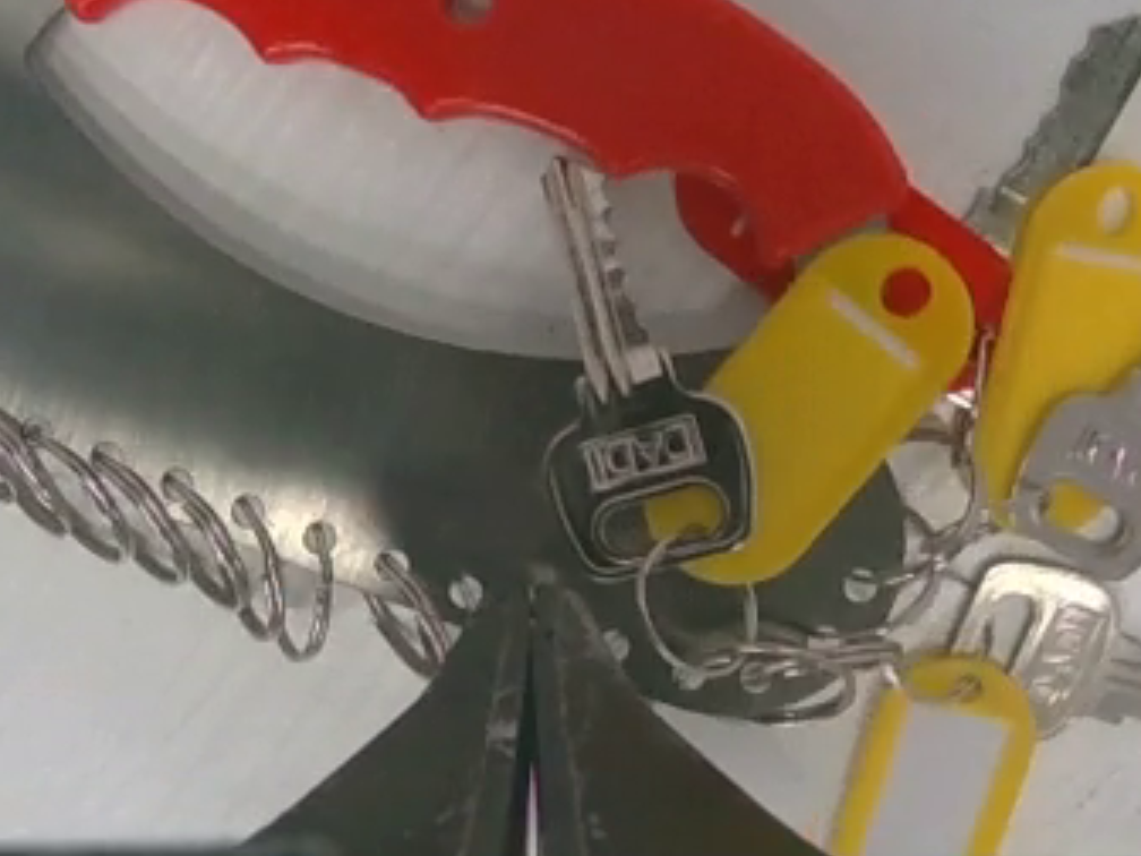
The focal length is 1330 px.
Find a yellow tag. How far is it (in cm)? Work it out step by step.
Position in the image: (860, 344)
Opposite edges: (740, 348), (876, 466)
Apparent size = √((876 - 740)² + (466 - 348)²) = 180 px
Actual size ≈ 2.1 cm
Depth = focal length × actual size / apparent size = 1330 × 2.1 / 180 = 15.5 cm
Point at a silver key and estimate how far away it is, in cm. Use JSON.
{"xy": [1118, 443], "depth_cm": 16.8}
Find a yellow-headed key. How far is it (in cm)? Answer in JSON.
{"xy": [1101, 249], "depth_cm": 16.2}
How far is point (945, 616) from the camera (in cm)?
18.0
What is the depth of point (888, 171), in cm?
15.8
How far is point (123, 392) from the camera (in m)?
0.18
